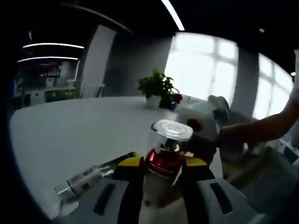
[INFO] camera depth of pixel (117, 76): 2625 millimeters
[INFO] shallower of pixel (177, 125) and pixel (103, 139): Pixel (177, 125)
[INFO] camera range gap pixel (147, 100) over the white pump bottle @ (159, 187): 797 millimeters
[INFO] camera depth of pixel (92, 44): 1472 millimeters
